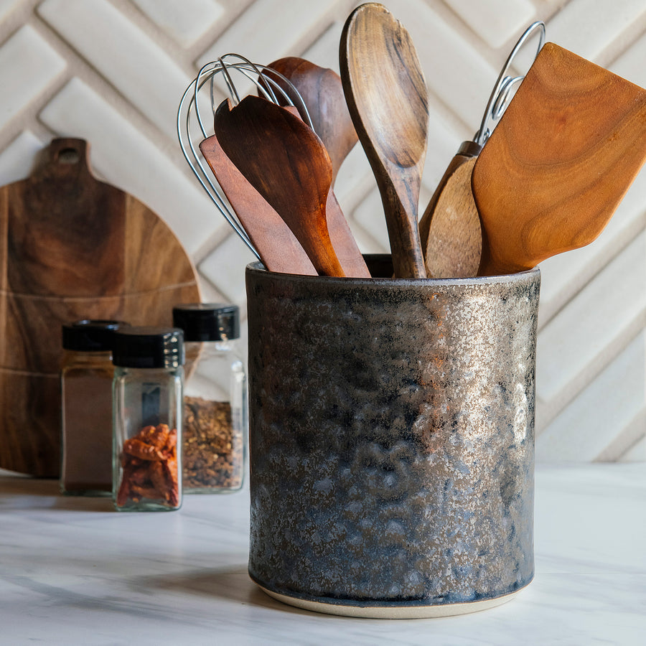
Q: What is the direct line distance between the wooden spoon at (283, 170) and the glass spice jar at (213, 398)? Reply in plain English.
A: approx 11.8in
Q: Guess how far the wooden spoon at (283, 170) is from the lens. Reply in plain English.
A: It's roughly 24.0in from the lens.
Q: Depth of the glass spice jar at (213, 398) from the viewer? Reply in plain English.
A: Looks like 34.7in.
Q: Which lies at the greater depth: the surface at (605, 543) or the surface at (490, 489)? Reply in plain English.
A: I think the surface at (605, 543).
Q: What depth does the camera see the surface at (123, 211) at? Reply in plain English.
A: Somewhere near 35.3in.
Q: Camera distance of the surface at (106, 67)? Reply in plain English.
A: Roughly 35.8in from the viewpoint.
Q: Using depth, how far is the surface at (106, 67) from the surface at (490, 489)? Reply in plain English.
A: 17.4in or so.
